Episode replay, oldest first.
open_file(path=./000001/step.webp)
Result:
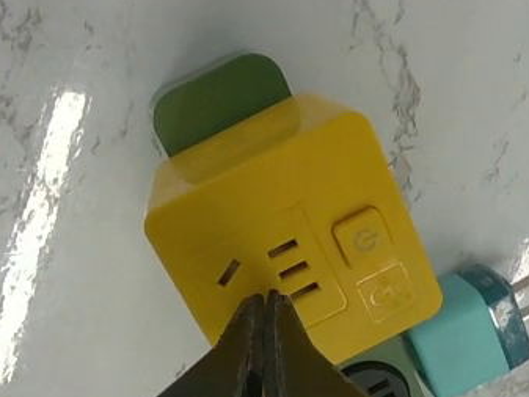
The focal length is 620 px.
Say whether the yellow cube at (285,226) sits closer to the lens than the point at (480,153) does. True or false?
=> true
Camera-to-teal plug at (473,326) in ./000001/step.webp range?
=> It's about 9.3 inches away.
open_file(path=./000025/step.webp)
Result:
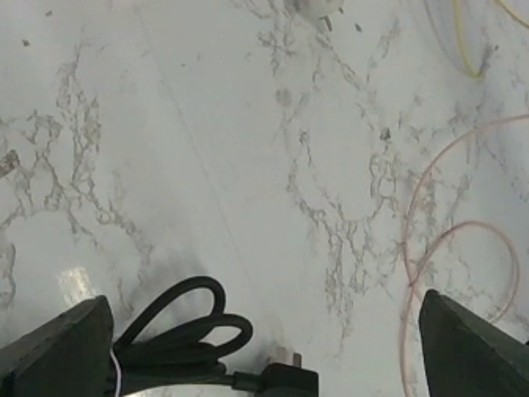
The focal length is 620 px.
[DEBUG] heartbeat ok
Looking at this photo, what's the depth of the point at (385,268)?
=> About 18.3 inches from the camera.
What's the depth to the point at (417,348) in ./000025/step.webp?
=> 18.6 inches.
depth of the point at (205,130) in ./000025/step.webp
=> Roughly 15.5 inches from the viewpoint.
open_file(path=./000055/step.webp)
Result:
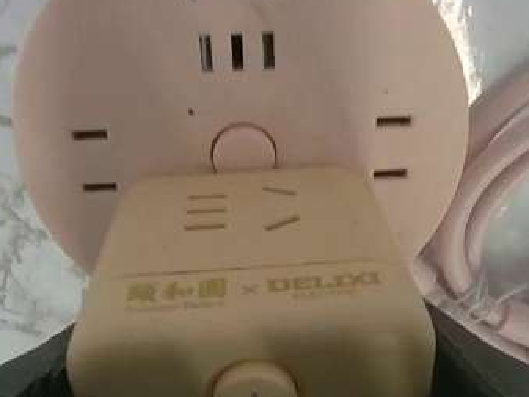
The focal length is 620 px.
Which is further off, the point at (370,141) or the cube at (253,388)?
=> The point at (370,141), I'd say.
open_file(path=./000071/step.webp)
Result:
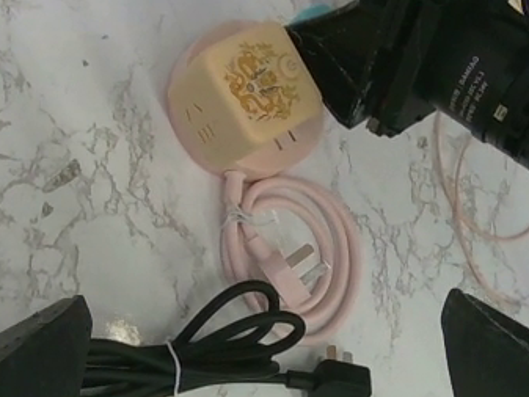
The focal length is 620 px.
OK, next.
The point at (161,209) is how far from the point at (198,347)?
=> That's roughly 3.5 inches.
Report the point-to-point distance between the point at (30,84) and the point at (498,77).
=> About 9.8 inches.
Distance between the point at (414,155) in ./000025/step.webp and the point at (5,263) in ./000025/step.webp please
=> Looks like 12.5 inches.
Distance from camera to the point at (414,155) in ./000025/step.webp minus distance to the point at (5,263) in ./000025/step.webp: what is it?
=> The gap is 7.0 inches.
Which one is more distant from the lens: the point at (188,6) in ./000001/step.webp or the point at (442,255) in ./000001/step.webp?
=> The point at (442,255) in ./000001/step.webp is the more distant one.
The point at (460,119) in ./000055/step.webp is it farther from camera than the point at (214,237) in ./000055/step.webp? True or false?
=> true
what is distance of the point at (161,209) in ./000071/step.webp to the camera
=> The camera is 14.7 inches from the point at (161,209) in ./000071/step.webp.
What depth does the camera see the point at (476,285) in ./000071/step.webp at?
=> Estimated at 19.4 inches.
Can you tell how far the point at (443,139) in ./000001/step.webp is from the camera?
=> 9.7 inches, roughly.
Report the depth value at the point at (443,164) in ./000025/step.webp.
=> 20.3 inches.
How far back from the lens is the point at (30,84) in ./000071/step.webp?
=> The depth is 13.9 inches.
